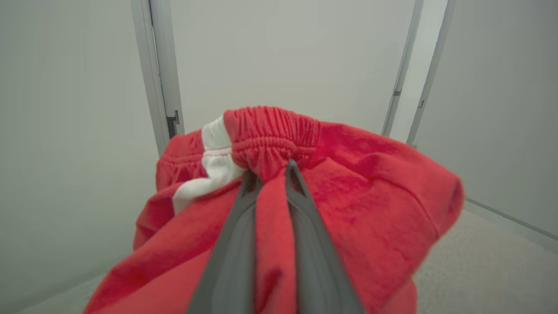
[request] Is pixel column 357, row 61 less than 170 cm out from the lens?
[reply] yes
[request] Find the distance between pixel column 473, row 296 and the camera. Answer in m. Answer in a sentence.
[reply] The range from the camera to pixel column 473, row 296 is 0.265 m.
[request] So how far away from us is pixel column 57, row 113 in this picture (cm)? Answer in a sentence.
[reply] The distance between the lens and pixel column 57, row 113 is 36.5 cm.
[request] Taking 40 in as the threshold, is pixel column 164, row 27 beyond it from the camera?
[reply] no
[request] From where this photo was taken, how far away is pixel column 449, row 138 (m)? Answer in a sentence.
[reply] From the lens, pixel column 449, row 138 is about 0.876 m away.
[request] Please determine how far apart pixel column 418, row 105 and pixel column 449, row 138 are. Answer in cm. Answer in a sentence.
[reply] As the crow flies, pixel column 418, row 105 to pixel column 449, row 138 is 19.0 cm.
